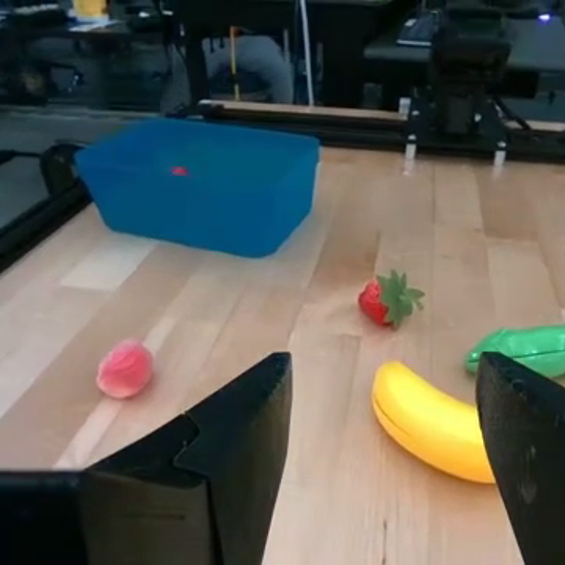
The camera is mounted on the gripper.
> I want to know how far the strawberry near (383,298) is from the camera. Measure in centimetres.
33.9
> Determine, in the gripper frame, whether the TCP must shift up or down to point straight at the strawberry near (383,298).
down
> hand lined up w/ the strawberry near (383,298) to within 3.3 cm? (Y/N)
N
